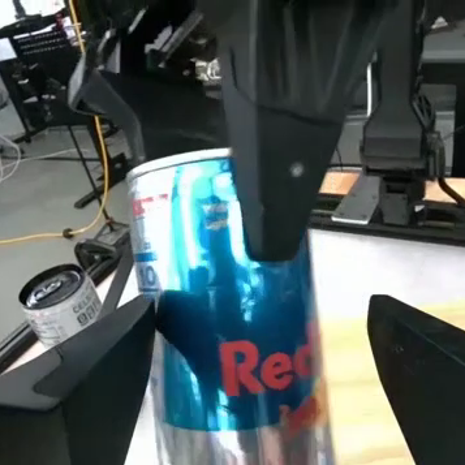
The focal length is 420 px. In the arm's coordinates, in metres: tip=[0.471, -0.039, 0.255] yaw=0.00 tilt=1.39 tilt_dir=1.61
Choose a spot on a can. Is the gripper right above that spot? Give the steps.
Can: pixel (229, 313)
Where the gripper would land: (258, 311)
Error right in the picture ≈ -0.007 m
Error up in the picture ≈ -0.002 m
Picture right, in the arm's axes = (cos(yaw), sin(yaw)) = (cos(0.00), sin(0.00)) = (1.000, 0.000)
Picture up, in the arm's axes = (-sin(yaw), cos(yaw)) = (0.000, 1.000)
Move = error right * picture right + error up * picture up = -0.007 * (1.000, 0.000) + (-0.002) * (0.000, 1.000) = (-0.007, -0.002) m
Goal = tip + move = (0.471, -0.039) + (-0.007, -0.002) = (0.464, -0.041) m
Distance to move = sqrt((-0.007)^2 + (-0.002)^2) = 0.007 m
Lined up (within 0.02 m)? 0.007 < 0.02, so yes
